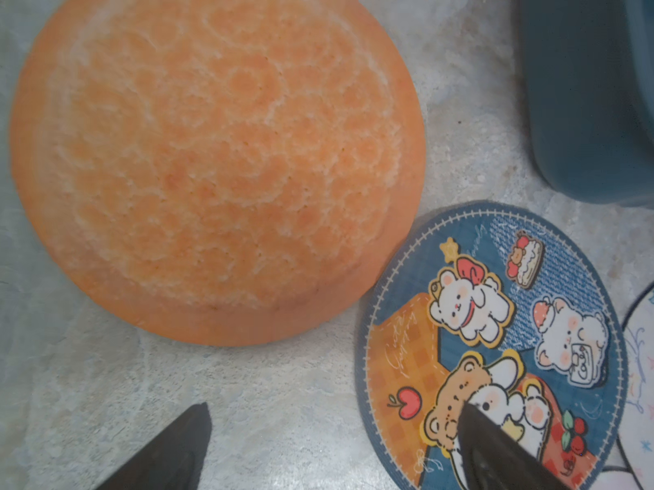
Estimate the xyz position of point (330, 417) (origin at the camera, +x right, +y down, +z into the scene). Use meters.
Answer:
(0.002, 0.086, 0.144)

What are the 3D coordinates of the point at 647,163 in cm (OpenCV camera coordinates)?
(15.5, -3.7, 12.7)

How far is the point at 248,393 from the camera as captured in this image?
140 millimetres

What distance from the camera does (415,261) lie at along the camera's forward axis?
0.158m

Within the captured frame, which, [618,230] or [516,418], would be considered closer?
[516,418]

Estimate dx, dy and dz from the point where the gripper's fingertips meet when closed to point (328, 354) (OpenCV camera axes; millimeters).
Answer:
(-3, 3, 54)

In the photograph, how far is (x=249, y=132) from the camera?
146 millimetres

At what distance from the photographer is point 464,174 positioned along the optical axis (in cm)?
17.0

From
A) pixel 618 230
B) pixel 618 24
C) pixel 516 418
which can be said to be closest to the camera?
pixel 618 24

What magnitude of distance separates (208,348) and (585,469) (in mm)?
233

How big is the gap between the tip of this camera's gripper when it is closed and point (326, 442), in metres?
0.066

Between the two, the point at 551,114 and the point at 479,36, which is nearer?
the point at 551,114

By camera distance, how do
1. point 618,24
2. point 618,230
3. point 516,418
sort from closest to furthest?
1. point 618,24
2. point 516,418
3. point 618,230

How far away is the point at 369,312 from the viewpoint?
152 millimetres

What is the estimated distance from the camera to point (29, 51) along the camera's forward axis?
14.4 centimetres

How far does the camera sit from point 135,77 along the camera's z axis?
14.1 cm

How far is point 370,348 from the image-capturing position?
150 mm

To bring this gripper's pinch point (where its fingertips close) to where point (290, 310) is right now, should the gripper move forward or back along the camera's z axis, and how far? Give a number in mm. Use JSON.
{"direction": "forward", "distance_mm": 50}

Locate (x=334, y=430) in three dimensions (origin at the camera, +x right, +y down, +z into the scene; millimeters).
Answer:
(4, 92, 143)

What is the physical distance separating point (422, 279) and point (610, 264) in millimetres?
137

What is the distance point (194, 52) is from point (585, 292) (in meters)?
0.267

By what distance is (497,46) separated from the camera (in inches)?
7.24

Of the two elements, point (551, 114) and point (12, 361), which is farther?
point (551, 114)

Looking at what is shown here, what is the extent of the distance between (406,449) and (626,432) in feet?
0.492

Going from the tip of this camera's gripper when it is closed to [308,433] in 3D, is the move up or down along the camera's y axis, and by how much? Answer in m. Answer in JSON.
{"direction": "down", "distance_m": 0.040}

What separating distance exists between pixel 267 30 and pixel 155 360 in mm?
171

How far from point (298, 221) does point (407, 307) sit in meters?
0.076
